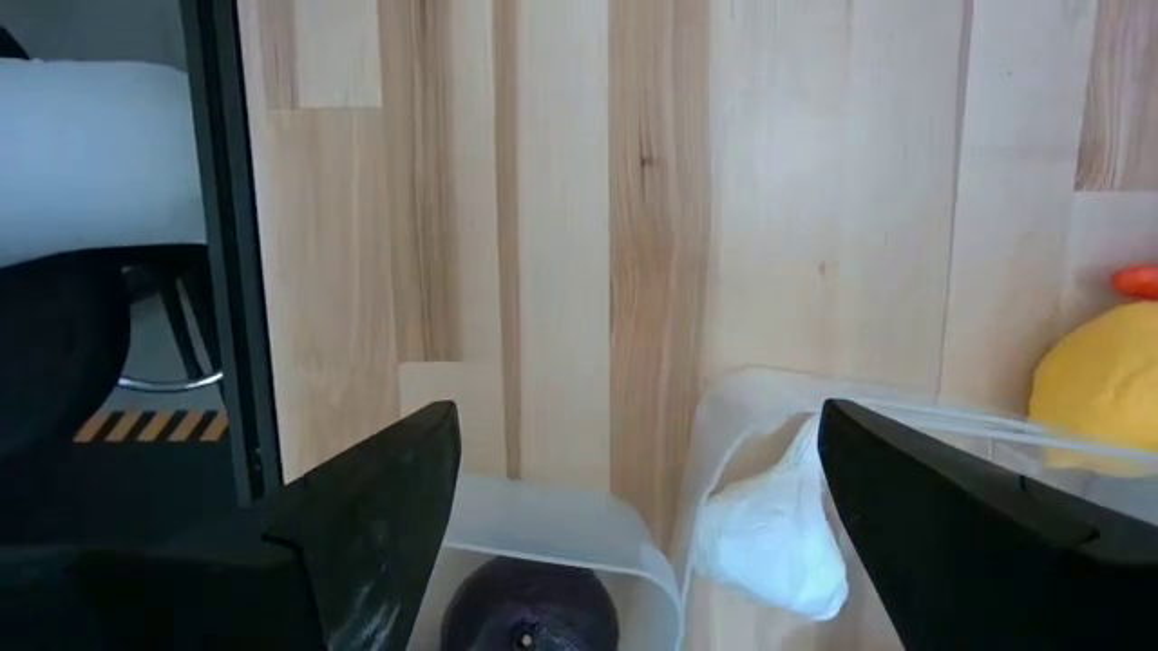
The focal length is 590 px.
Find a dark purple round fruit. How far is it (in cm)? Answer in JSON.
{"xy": [529, 606], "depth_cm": 20.9}
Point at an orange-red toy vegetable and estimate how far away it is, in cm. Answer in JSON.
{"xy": [1131, 273], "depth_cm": 21.2}
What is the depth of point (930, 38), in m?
0.21
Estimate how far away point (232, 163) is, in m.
0.23
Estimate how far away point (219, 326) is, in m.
0.24
